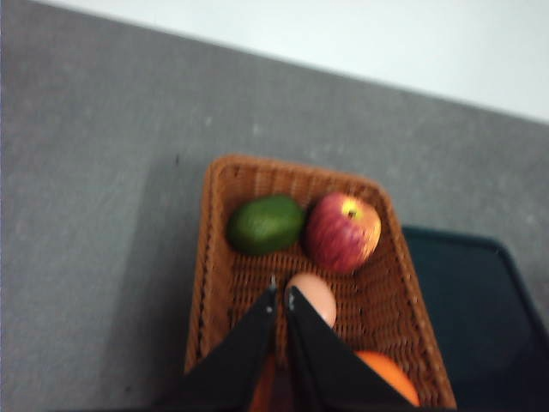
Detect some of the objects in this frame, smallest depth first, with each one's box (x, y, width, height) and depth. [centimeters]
green avocado: [226, 195, 79, 61], 35.2 cm
red apple: [305, 192, 76, 81], 35.2 cm
brown wicker basket: [185, 155, 270, 252], 36.7 cm
dark green tray: [404, 227, 145, 183], 41.2 cm

